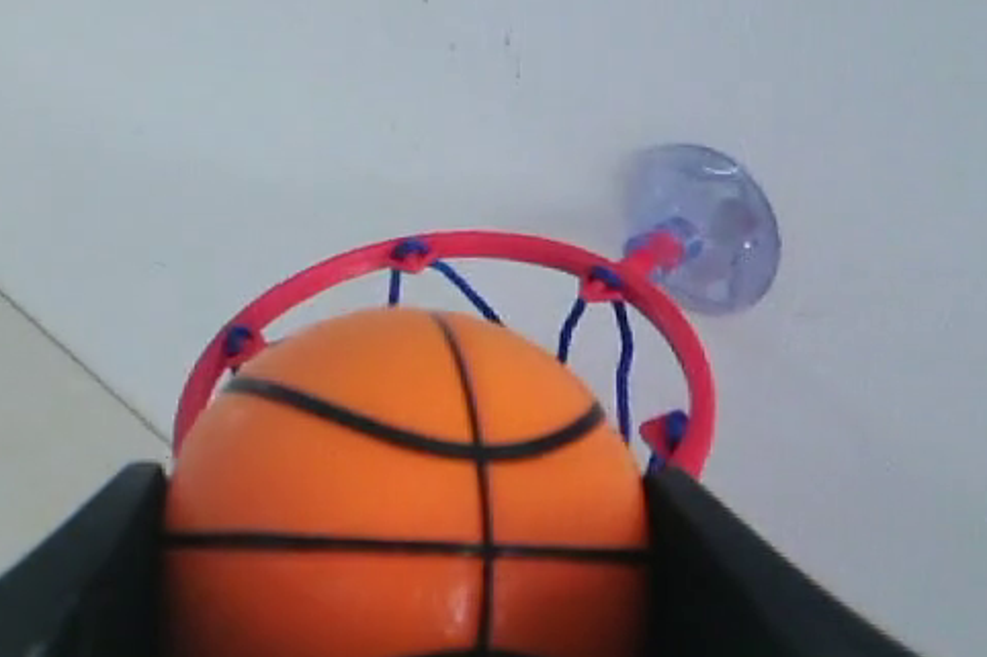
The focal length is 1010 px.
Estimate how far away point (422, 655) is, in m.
0.091
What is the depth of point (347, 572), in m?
0.092
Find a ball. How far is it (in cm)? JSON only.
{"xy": [404, 557], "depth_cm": 9.2}
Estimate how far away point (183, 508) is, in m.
0.104
